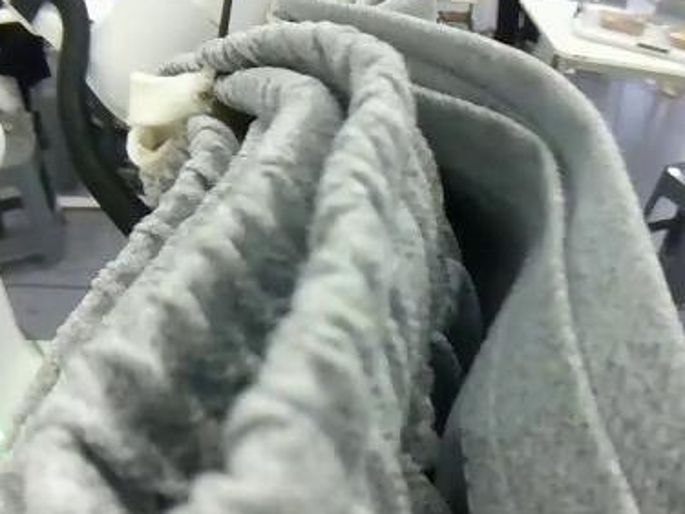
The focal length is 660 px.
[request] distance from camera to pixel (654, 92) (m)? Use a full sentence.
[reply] Pixel (654, 92) has a depth from the camera of 3.751 m.
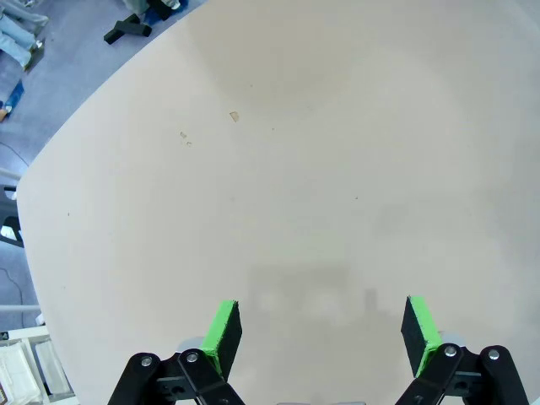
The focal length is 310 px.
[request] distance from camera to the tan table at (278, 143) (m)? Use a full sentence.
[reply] The tan table at (278, 143) has a depth from the camera of 0.268 m.
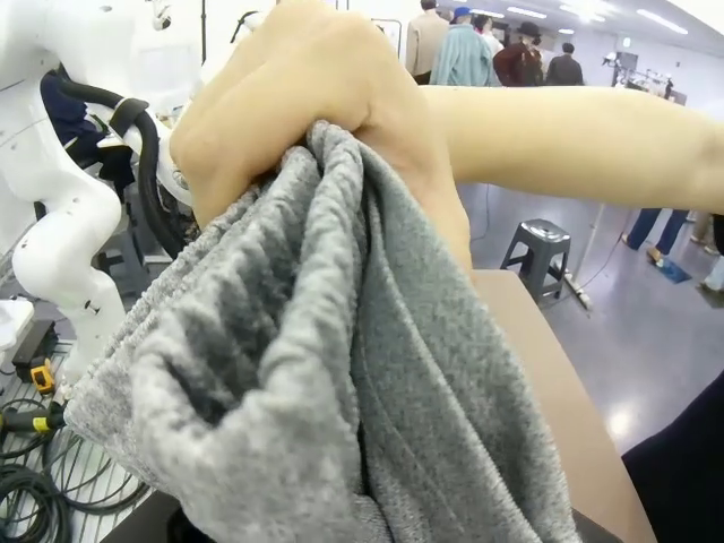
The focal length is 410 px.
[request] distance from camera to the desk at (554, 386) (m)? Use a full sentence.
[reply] The desk at (554, 386) has a depth from the camera of 0.605 m.
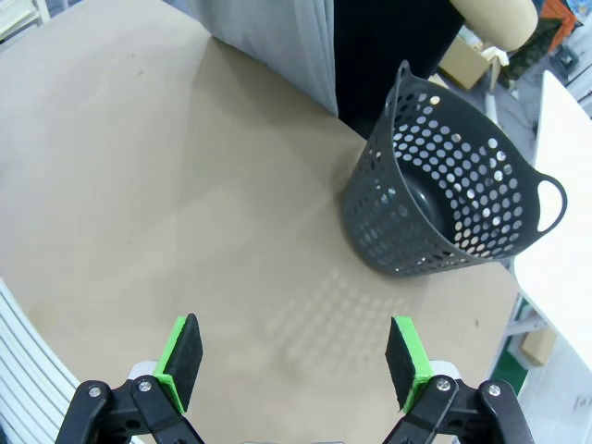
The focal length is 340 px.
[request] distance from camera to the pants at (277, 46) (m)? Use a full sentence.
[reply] The pants at (277, 46) has a depth from the camera of 0.477 m.
